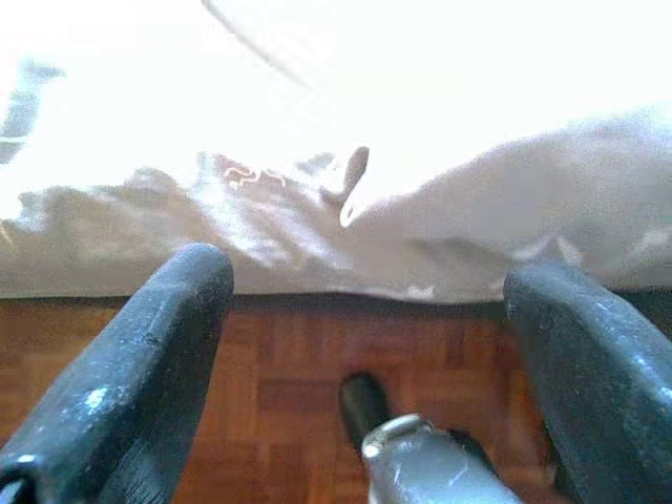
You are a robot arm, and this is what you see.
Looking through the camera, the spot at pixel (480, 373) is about 67.2 cm away.
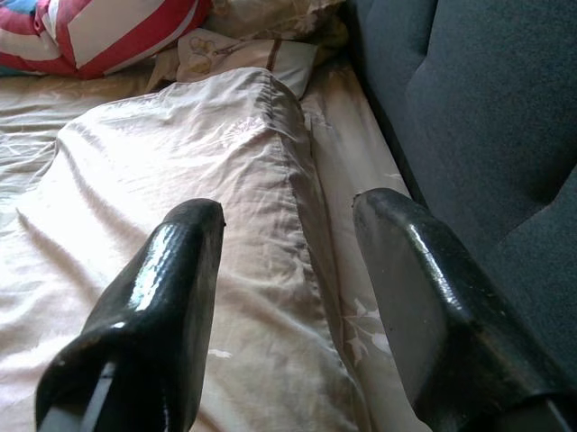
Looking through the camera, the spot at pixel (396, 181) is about 56.0 cm away.
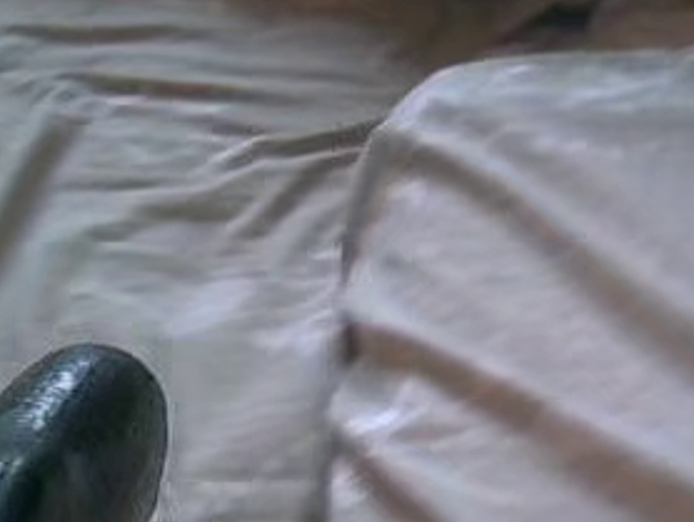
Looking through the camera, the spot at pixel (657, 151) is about 48.4 cm away.
